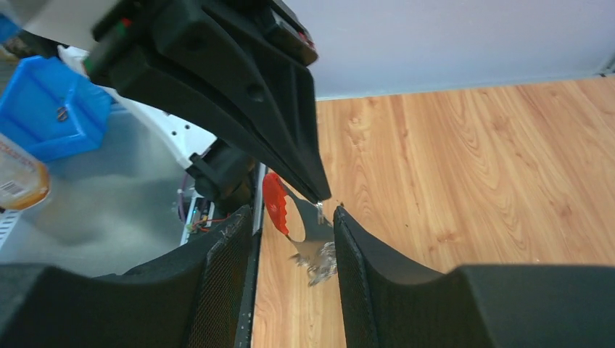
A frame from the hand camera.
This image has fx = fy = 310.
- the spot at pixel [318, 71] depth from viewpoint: 68.0 centimetres
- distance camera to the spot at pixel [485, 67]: 66.2 centimetres
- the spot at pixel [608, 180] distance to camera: 48.3 centimetres
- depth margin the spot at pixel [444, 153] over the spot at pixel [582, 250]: 12.1 centimetres
